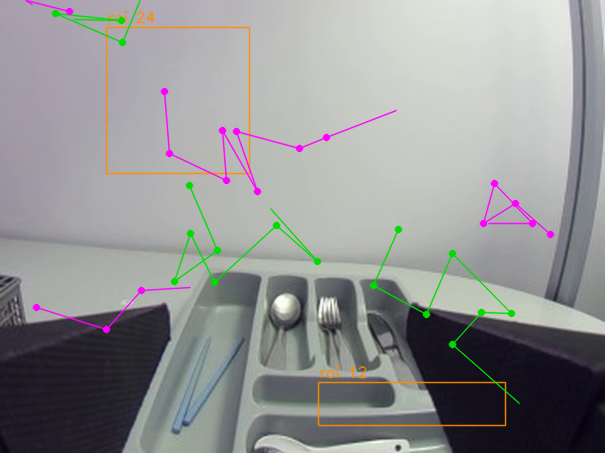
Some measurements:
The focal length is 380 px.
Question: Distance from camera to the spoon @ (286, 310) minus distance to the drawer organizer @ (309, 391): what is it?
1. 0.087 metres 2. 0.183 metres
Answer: 2.

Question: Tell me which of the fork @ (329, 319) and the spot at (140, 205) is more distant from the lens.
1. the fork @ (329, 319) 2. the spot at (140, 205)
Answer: 2.

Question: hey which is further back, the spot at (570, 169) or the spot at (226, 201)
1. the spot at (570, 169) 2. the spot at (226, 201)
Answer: 2.

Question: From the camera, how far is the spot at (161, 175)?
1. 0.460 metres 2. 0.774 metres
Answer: 2.

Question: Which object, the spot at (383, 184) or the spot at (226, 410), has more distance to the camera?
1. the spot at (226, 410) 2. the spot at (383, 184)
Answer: 2.

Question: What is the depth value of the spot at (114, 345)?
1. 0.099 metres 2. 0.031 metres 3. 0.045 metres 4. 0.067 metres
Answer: 4.

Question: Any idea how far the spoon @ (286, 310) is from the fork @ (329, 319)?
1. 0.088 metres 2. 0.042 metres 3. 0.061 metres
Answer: 3.

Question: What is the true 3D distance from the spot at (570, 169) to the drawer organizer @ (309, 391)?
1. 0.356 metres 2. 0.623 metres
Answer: 2.

